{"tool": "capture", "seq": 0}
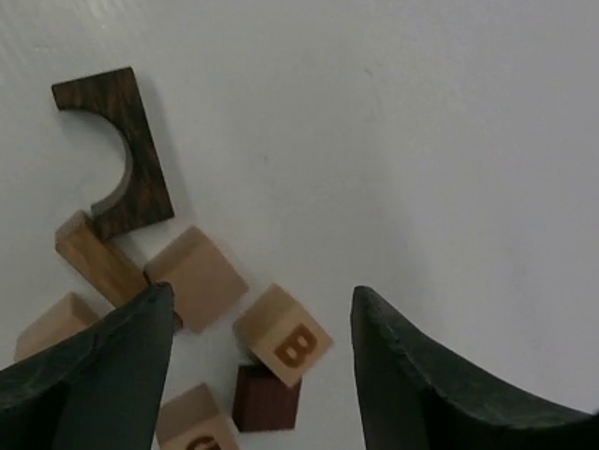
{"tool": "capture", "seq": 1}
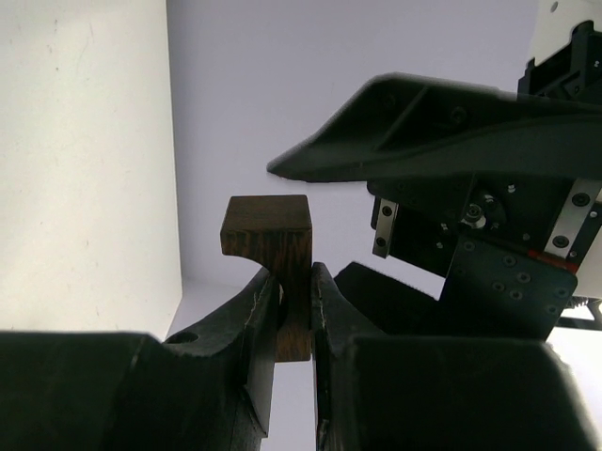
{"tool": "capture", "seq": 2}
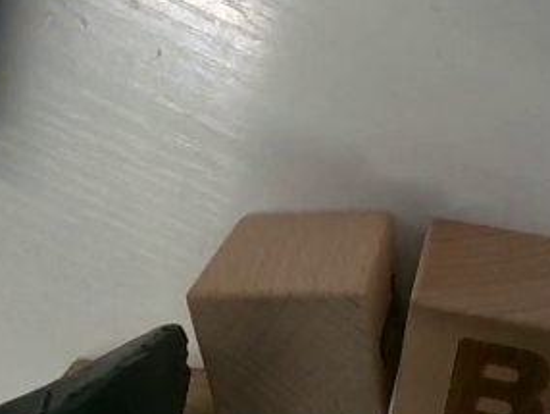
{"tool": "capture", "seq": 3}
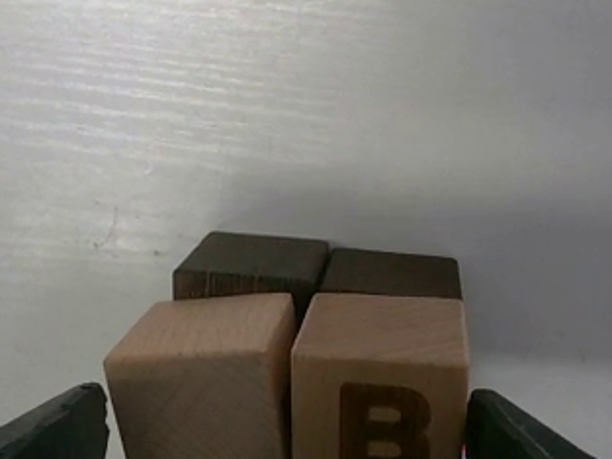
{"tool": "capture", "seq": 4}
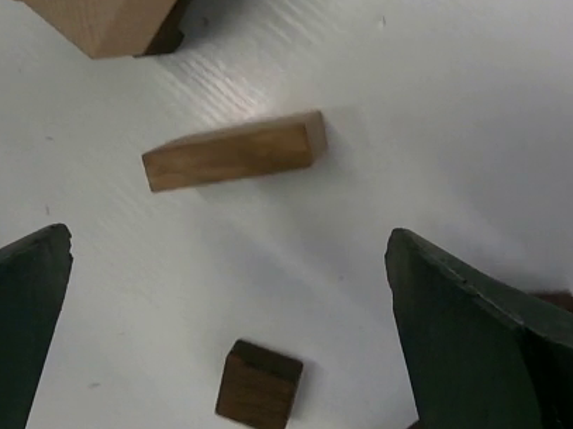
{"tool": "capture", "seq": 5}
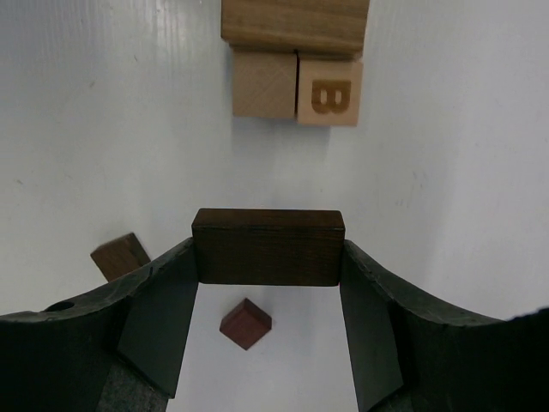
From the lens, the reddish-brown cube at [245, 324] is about 25.8 cm away.
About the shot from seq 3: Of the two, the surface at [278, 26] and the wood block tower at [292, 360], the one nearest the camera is the wood block tower at [292, 360].
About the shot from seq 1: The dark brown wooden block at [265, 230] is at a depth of 11.7 cm.
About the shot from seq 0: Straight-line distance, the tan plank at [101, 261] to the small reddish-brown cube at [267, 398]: 10.8 cm.
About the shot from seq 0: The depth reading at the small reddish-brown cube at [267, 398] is 27.2 cm.
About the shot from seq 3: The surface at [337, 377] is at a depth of 12.8 cm.
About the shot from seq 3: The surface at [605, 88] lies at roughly 16.5 cm from the camera.
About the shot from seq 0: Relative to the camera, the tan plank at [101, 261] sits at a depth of 21.4 cm.
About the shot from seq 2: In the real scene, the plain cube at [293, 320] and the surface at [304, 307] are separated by 0.3 cm, point to point.
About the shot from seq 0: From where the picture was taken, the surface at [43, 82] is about 21.9 cm away.
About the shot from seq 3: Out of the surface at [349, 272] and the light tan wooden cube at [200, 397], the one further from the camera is the surface at [349, 272].
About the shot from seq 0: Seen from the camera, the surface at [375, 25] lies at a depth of 26.9 cm.
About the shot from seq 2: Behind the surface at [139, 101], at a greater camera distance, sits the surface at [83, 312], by 2.7 cm.
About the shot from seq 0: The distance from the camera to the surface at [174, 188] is 24.8 cm.
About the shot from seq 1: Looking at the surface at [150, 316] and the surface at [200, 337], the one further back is the surface at [150, 316].
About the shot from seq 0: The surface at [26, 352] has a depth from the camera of 22.1 cm.
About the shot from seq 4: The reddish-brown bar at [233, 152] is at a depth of 18.1 cm.
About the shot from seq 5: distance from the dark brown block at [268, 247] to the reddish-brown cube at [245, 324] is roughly 14.8 cm
